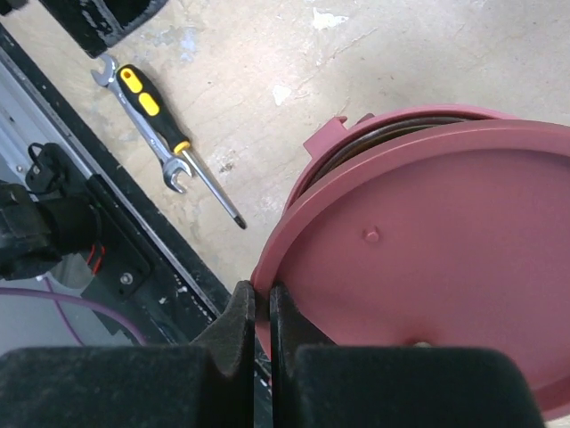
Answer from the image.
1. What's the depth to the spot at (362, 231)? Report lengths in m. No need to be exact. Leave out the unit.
0.14
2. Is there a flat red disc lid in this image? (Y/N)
Y
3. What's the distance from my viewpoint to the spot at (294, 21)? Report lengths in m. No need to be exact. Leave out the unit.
0.33
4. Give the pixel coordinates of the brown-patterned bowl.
no brown-patterned bowl in view
